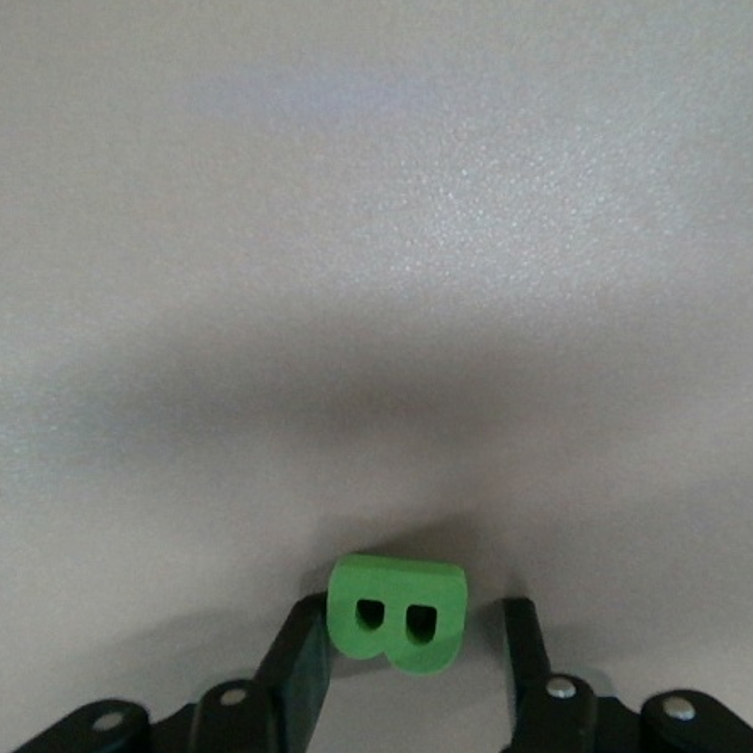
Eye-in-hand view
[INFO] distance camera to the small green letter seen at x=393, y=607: 14 centimetres.
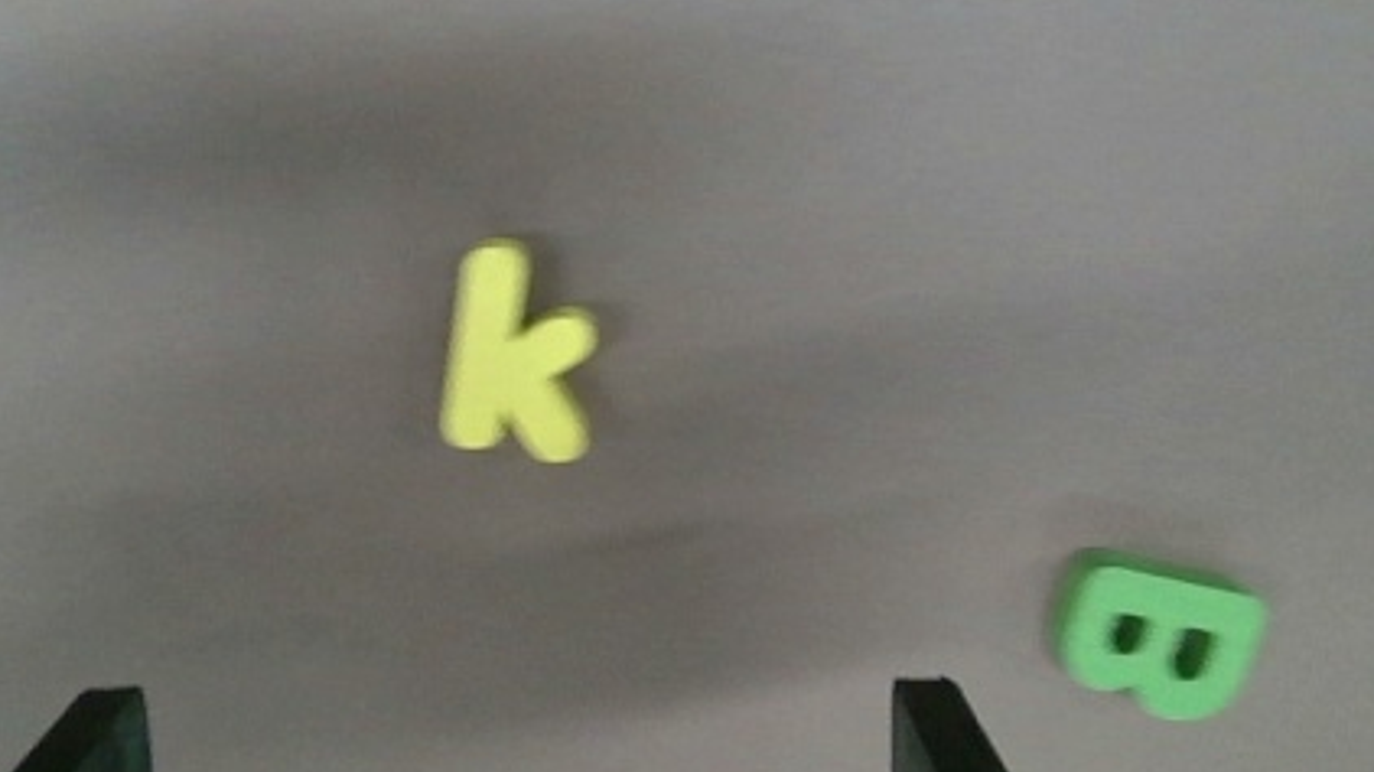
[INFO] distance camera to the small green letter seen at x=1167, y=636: 21 centimetres.
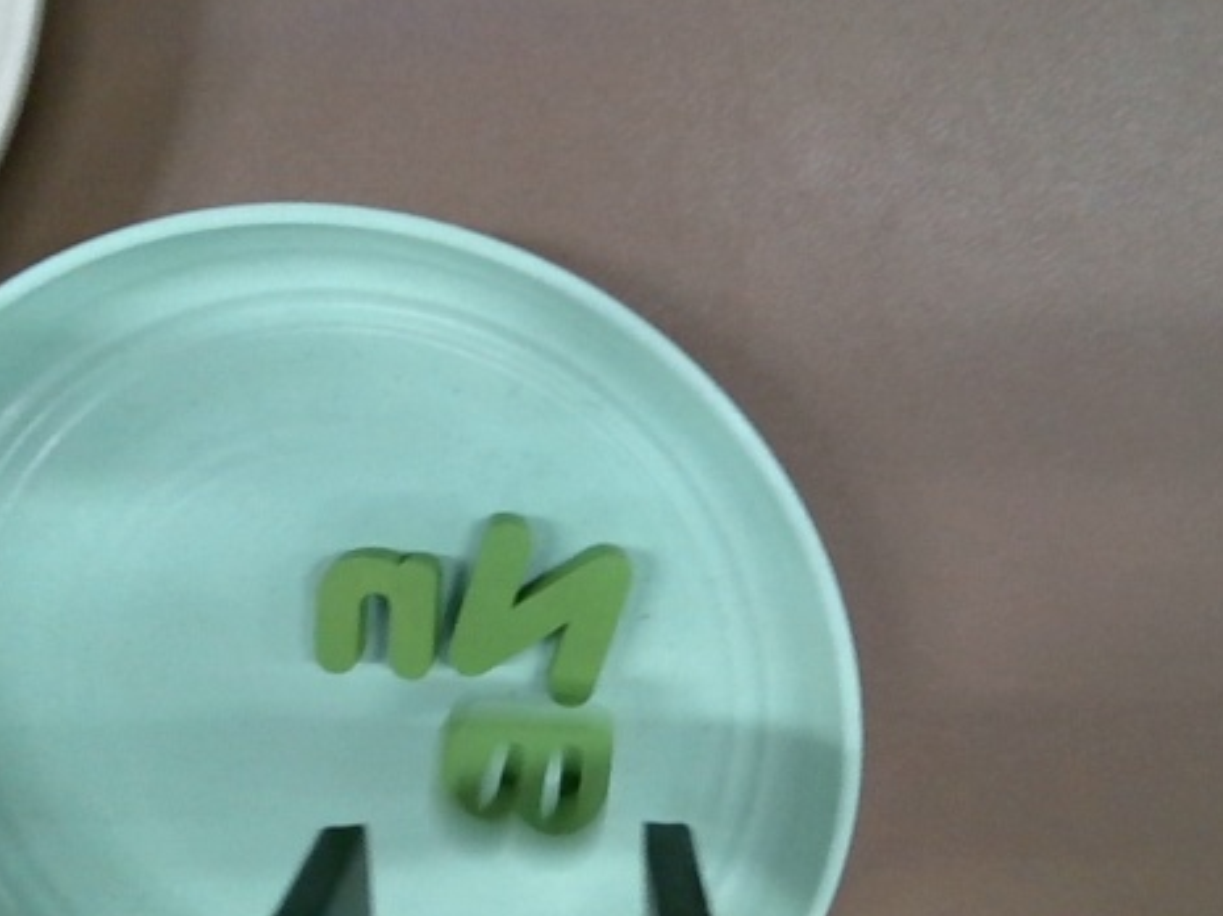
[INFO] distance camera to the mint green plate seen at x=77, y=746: 21 centimetres.
